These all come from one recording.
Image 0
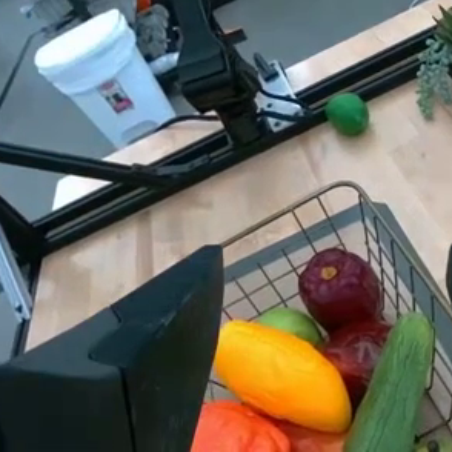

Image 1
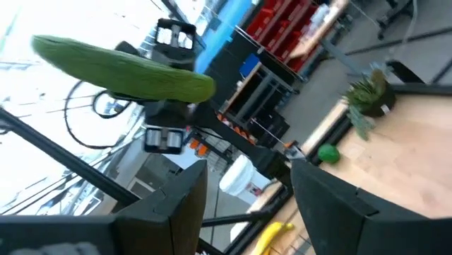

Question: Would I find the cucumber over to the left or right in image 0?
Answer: right

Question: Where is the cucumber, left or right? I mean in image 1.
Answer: left

